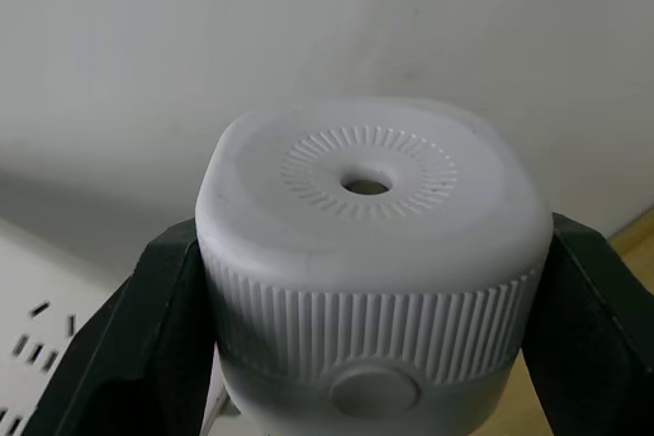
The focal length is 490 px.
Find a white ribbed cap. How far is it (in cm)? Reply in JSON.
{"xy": [371, 311], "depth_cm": 6.6}
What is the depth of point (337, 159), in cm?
9.2
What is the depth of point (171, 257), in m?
0.08
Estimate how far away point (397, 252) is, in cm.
6.6
